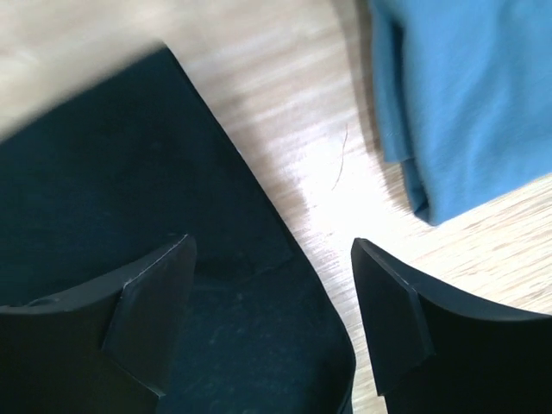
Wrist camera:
Query: Looking at this photo, what's the depth of point (x=423, y=214)?
Options: 0.192 m | 0.107 m
Result: 0.192 m
Query: Kindly provide the distance between point (x=181, y=28) and the folded slate-blue t-shirt at (x=466, y=96).
Options: 0.251 m | 0.143 m | 0.081 m
Result: 0.143 m
Query: How far is point (x=105, y=134) located from point (x=358, y=398)?
Options: 0.226 m | 0.105 m
Result: 0.226 m
Query: how far away is point (x=423, y=214) from point (x=278, y=134)
Options: 0.033 m | 0.019 m | 0.056 m | 0.094 m
Result: 0.094 m
Query: Going by depth from the camera, is the folded slate-blue t-shirt at (x=466, y=96) the nearer one relative to point (x=358, y=398)?
Options: Yes | No
Result: Yes
Query: What is the depth value of point (x=105, y=134)?
Options: 0.168 m | 0.368 m
Result: 0.168 m
Query: What's the z-distance of point (x=278, y=134) from the camera?
Options: 0.182 m | 0.091 m
Result: 0.182 m
